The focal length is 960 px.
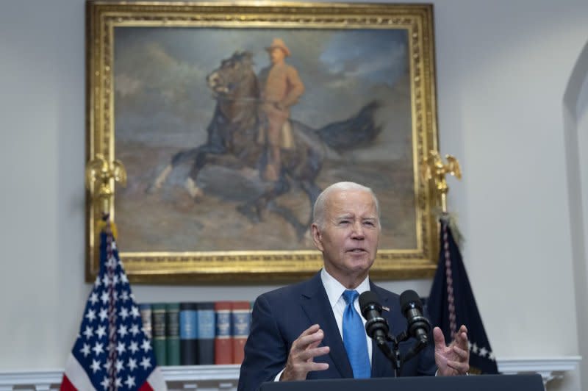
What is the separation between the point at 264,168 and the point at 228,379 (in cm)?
155

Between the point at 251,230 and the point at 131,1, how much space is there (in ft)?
6.26

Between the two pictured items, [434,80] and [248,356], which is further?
[434,80]

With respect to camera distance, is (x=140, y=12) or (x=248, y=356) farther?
(x=140, y=12)

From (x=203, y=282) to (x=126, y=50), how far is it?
180 cm

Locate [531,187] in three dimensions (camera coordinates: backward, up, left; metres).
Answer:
(-7.21, 0.06, -1.78)

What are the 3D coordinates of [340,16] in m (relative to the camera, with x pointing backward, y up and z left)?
(-7.31, 1.36, -0.35)

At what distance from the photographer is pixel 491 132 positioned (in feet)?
23.9

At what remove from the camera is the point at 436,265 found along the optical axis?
6.96 metres

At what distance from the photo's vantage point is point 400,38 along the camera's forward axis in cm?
732

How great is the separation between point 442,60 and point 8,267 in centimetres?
354

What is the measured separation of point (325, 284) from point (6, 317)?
3.59m

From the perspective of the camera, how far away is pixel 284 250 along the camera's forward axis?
22.8 ft

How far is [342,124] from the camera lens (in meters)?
7.21

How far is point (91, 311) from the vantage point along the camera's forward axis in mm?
6336

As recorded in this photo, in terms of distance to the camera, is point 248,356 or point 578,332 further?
point 578,332

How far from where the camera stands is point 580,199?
744 cm

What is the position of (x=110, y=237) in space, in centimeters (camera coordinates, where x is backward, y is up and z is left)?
(-646, -28, 123)

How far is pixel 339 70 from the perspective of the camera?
7289 mm

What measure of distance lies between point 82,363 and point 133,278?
2.48 feet

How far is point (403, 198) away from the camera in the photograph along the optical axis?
7.13 metres
